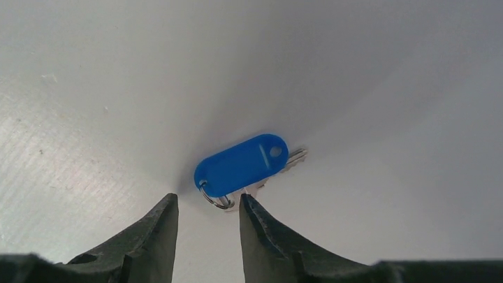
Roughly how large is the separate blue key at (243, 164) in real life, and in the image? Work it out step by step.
True span ≈ 4.9 cm
Edges: (196, 185), (286, 146)
Span in pixels = √((286 - 196)² + (185 - 146)²) = 98 px
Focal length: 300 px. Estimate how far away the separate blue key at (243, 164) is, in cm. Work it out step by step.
Depth = focal length · true span / span in pixels = 300 · 4.9 / 98 = 15.0 cm
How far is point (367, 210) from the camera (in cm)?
18.4
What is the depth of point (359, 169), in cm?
16.8
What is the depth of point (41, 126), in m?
0.131
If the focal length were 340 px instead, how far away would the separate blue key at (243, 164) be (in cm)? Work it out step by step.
Depth = focal length · true span / span in pixels = 340 · 4.9 / 98 = 17.0 cm
